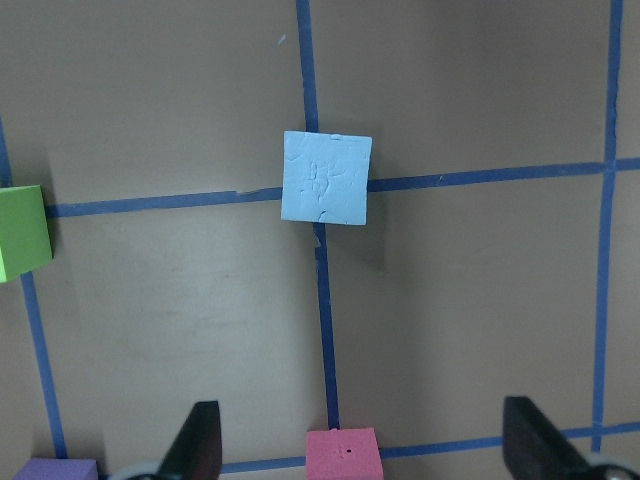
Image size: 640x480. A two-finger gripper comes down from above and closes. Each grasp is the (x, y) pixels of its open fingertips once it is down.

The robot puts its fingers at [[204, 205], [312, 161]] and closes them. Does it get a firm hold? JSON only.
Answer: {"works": false, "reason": "finger_hits_object"}

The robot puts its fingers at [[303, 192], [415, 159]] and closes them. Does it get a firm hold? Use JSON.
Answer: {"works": false, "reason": "finger_hits_object"}

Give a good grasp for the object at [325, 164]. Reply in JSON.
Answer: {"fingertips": [[269, 173], [378, 179]]}

